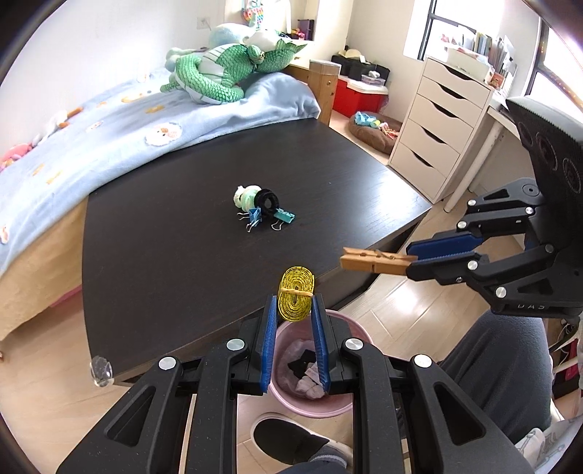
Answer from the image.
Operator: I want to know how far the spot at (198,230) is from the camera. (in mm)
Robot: 287 millimetres
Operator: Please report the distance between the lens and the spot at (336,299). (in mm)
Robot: 546 millimetres
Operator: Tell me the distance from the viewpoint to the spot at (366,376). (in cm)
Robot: 6.1 centimetres
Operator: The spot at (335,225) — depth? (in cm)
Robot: 31.3 centimetres
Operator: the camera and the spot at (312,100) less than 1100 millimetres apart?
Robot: yes
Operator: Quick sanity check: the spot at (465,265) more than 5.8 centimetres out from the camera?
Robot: yes
